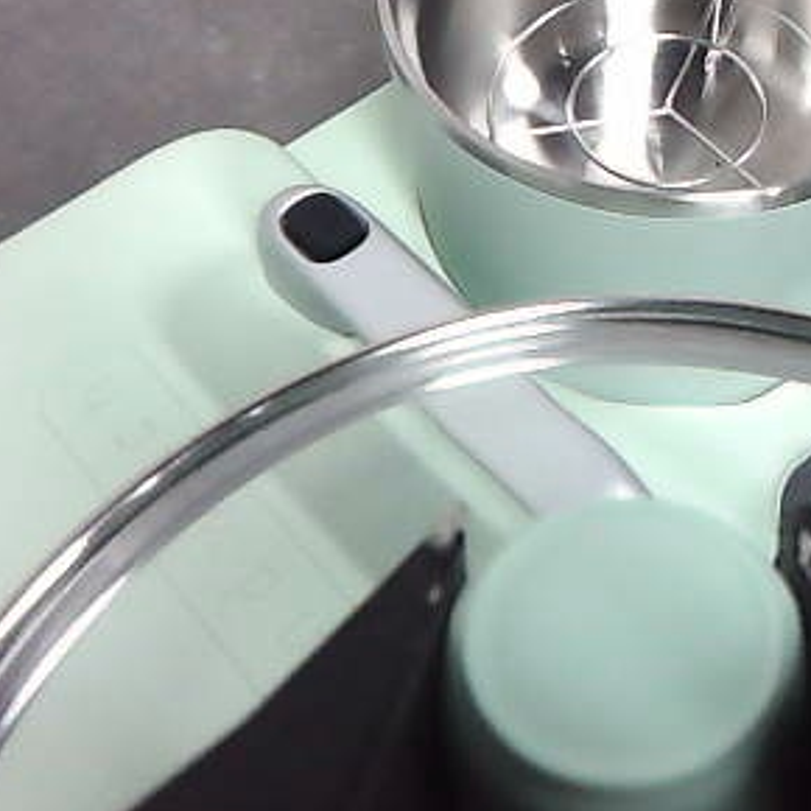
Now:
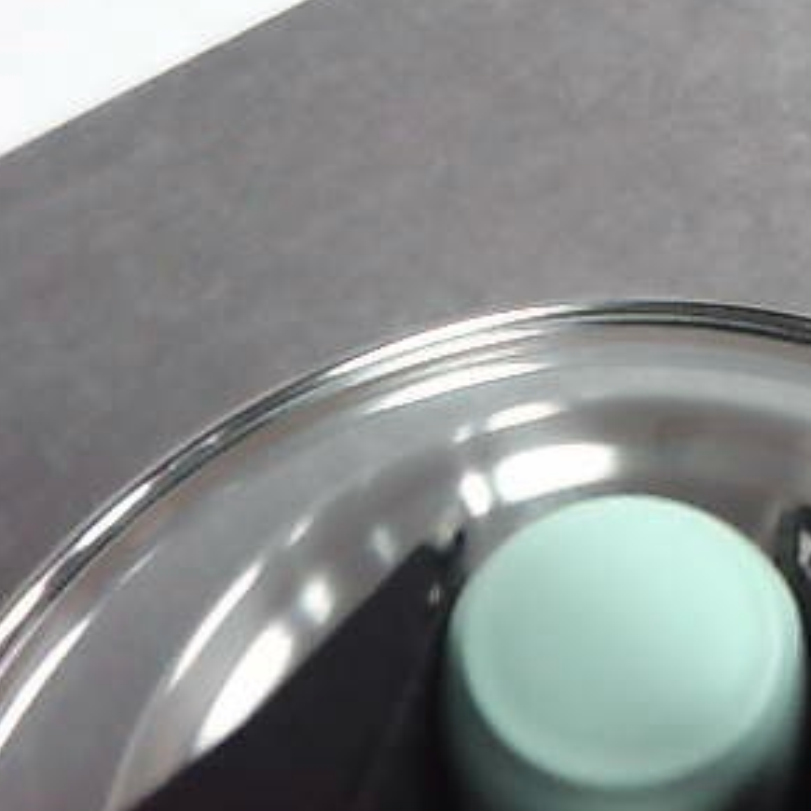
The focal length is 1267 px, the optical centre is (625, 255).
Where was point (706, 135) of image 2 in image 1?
out of view
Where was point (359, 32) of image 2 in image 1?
out of view
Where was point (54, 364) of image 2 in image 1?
out of view
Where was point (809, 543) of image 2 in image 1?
on the gripper
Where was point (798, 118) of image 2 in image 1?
out of view
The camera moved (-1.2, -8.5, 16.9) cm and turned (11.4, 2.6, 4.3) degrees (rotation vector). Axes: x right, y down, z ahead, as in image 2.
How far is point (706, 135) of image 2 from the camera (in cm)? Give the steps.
In image 1: out of view, so can't triangulate
Estimated depth ~ 52.0 cm
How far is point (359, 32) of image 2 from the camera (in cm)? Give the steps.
In image 1: out of view, so can't triangulate
Estimated depth ~ 57.7 cm
